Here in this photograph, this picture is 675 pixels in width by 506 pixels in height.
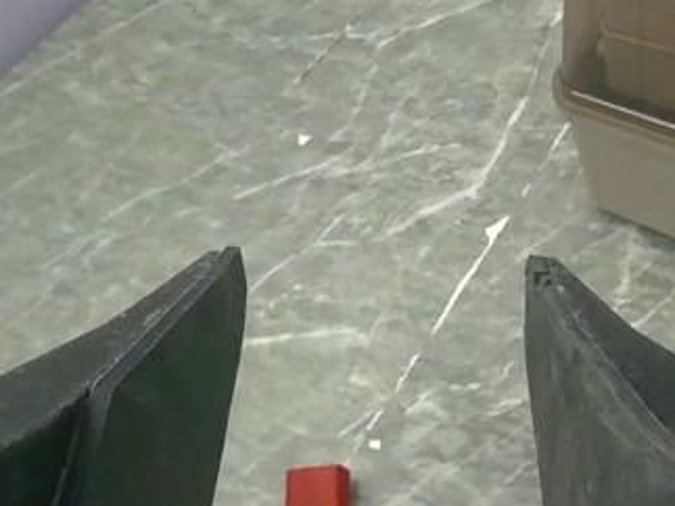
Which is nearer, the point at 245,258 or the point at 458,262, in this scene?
the point at 458,262

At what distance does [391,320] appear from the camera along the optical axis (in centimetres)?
58.0

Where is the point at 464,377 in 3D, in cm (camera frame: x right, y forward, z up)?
(7.6, 54.3, -7.3)

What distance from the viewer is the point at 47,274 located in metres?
0.683

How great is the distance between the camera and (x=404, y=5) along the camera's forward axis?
0.764m

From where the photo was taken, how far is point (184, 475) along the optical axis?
0.385 feet

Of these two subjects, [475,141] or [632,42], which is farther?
[475,141]

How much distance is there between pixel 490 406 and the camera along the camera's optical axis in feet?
1.731

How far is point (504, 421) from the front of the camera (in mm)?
520

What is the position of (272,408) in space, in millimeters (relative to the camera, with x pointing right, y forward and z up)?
(-38, 567, -93)

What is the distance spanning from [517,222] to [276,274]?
0.166 metres

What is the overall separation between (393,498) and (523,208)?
0.209m

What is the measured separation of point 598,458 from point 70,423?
0.158 ft

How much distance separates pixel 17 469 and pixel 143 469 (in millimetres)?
30

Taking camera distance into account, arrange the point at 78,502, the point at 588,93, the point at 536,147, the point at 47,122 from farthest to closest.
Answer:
the point at 47,122, the point at 536,147, the point at 588,93, the point at 78,502

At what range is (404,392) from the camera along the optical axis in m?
0.549

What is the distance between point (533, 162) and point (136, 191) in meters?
0.304

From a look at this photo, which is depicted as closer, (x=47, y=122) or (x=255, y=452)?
(x=255, y=452)

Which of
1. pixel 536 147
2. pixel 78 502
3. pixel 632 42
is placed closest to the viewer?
pixel 78 502

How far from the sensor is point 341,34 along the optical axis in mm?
763

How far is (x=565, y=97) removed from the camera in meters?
0.502

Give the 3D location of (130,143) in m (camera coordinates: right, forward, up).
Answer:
(-0.166, 0.745, 0.090)

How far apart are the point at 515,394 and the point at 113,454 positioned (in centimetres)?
46.0
